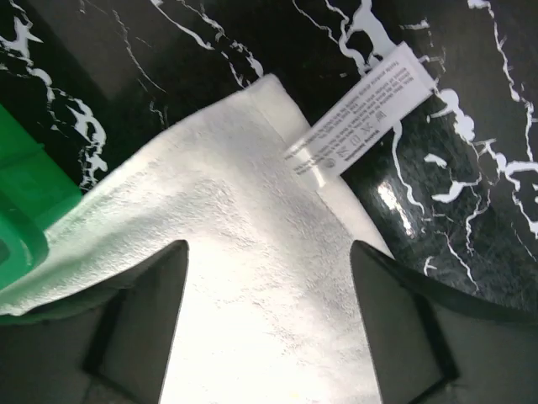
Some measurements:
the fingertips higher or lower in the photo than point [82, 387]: higher
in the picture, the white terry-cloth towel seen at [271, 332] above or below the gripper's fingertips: below
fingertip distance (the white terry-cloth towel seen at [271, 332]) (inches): 4.4
